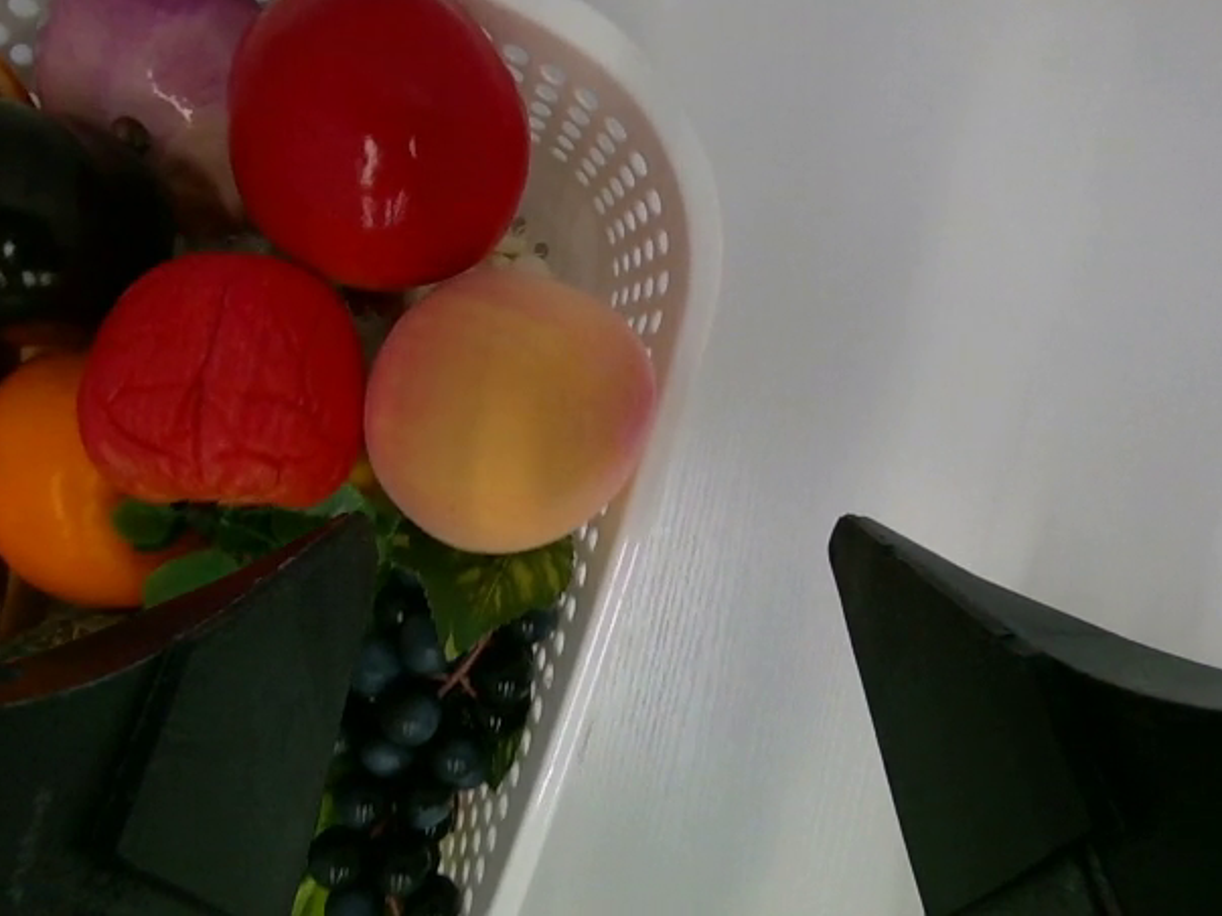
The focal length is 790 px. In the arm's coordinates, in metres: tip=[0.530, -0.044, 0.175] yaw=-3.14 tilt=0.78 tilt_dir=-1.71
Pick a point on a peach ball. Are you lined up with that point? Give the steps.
Peach ball: at (509, 408)
Going straight down, the gripper lands at: (582, 493)
Gap right in the picture ≈ -0.018 m
Gap up in the picture ≈ 0.022 m
Picture right, in the arm's axes = (cos(yaw), sin(yaw)) = (cos(-3.14), sin(-3.14)) = (-1.000, -0.002)
Picture up, in the arm's axes = (-sin(yaw), cos(yaw)) = (0.002, -1.000)
Move = gap right * picture right + gap up * picture up = -0.018 * (-1.000, -0.002) + 0.022 * (0.002, -1.000) = (0.018, -0.022) m
New position = tip + move = (0.530, -0.044) + (0.018, -0.022) = (0.548, -0.066) m
Length of the move = sqrt(0.018^2 + (-0.022)^2) = 0.028 m
Lined up (within 0.02 m)? 0.028 >= 0.02, so no
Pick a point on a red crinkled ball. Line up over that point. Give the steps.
Red crinkled ball: at (221, 388)
Going straight down, the gripper lands at: (582, 493)
Gap right in the picture ≈ -0.083 m
Gap up in the picture ≈ 0.026 m
Picture right, in the arm's axes = (cos(yaw), sin(yaw)) = (cos(-3.14), sin(-3.14)) = (-1.000, -0.002)
Picture up, in the arm's axes = (-sin(yaw), cos(yaw)) = (0.002, -1.000)
Move = gap right * picture right + gap up * picture up = -0.083 * (-1.000, -0.002) + 0.026 * (0.002, -1.000) = (0.083, -0.026) m
New position = tip + move = (0.530, -0.044) + (0.083, -0.026) = (0.613, -0.070) m
Length of the move = sqrt(0.083^2 + (-0.026)^2) = 0.087 m
Lined up before the move (within 0.02 m)? 0.087 >= 0.02, so no
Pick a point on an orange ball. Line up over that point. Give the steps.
Orange ball: at (41, 501)
Going straight down, the gripper lands at: (582, 493)
Gap right in the picture ≈ -0.144 m
Gap up in the picture ≈ -0.007 m
Picture right, in the arm's axes = (cos(yaw), sin(yaw)) = (cos(-3.14), sin(-3.14)) = (-1.000, -0.002)
Picture up, in the arm's axes = (-sin(yaw), cos(yaw)) = (0.002, -1.000)
Move = gap right * picture right + gap up * picture up = -0.144 * (-1.000, -0.002) + (-0.007) * (0.002, -1.000) = (0.144, 0.007) m
New position = tip + move = (0.530, -0.044) + (0.144, 0.007) = (0.674, -0.037) m
Length of the move = sqrt(0.144^2 + 0.007^2) = 0.144 m
Lined up before the move (within 0.02 m)? 0.144 >= 0.02, so no
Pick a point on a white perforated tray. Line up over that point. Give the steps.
White perforated tray: at (623, 207)
Going straight down, the gripper lands at: (582, 493)
Gap right in the picture ≈ 0.019 m
Gap up in the picture ≈ 0.084 m
Picture right, in the arm's axes = (cos(yaw), sin(yaw)) = (cos(-3.14), sin(-3.14)) = (-1.000, -0.002)
Picture up, in the arm's axes = (-sin(yaw), cos(yaw)) = (0.002, -1.000)
Move = gap right * picture right + gap up * picture up = 0.019 * (-1.000, -0.002) + 0.084 * (0.002, -1.000) = (-0.019, -0.084) m
New position = tip + move = (0.530, -0.044) + (-0.019, -0.084) = (0.511, -0.128) m
Length of the move = sqrt((-0.019)^2 + (-0.084)^2) = 0.086 m
Lined up before the move (within 0.02 m)? 0.086 >= 0.02, so no
